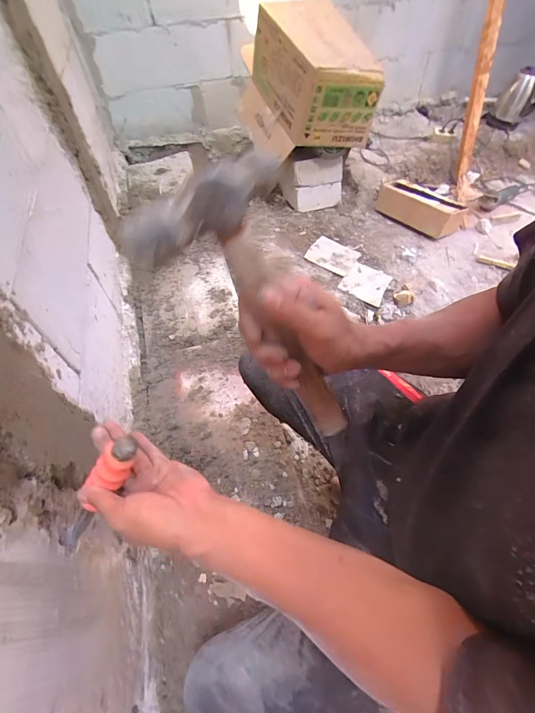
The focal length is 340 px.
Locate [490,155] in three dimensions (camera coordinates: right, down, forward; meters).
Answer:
(0.998, -0.899, 1.519)

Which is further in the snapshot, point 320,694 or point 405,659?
point 320,694

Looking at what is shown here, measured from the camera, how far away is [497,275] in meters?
1.166

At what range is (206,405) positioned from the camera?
2.718 ft

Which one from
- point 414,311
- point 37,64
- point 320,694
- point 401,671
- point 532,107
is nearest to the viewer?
point 401,671

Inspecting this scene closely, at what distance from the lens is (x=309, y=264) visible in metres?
1.249

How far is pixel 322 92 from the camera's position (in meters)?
1.015

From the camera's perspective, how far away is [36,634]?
32.3cm

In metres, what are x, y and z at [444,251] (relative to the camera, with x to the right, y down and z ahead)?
(0.666, -0.396, 1.279)

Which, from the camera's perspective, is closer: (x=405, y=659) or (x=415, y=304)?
(x=405, y=659)

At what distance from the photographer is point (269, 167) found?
1.181m

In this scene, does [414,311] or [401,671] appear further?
[414,311]

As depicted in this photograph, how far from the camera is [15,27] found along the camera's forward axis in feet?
2.497

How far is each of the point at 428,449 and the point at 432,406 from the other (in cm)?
12.9

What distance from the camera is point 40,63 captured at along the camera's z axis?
0.827 m

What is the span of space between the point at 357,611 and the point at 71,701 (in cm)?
32.6

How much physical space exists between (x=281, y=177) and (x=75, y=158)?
2.148 feet

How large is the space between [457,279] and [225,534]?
48.21 inches

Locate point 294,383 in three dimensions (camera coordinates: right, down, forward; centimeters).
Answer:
(2.5, 2.4, 31.0)

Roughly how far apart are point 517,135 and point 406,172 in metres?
0.578

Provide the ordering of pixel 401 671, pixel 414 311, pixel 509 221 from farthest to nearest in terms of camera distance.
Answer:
1. pixel 509 221
2. pixel 414 311
3. pixel 401 671

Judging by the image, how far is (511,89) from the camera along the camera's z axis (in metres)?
1.465

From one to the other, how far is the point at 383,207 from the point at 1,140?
1306 millimetres
